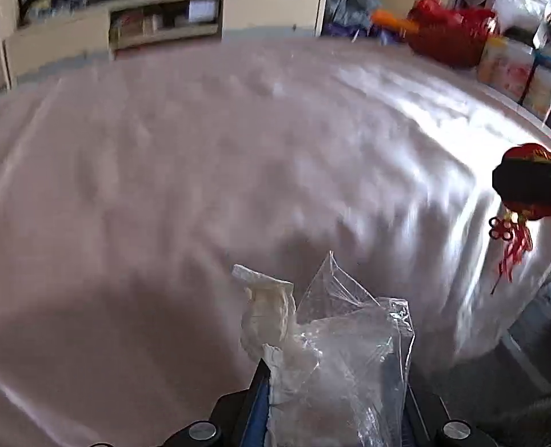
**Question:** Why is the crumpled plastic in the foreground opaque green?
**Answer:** The crumpled plastic is not green; it is clear and transparent.

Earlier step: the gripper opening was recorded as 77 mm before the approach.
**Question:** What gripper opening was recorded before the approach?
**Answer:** 77 mm

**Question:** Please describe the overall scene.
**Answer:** A broad, pale pinkish surface resembling fabric fills most of the view, with a crumpled piece of clear plastic held near the dark gripper at the bottom. A red object with dangling strands is at the right, and blurred furniture and colourful items appear in the background.

**Question:** Would the point near (270,317) be more than 2.1 inches from the camera in this shot?
**Answer:** Yes

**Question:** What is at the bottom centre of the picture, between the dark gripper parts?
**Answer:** A crumpled piece of clear plastic

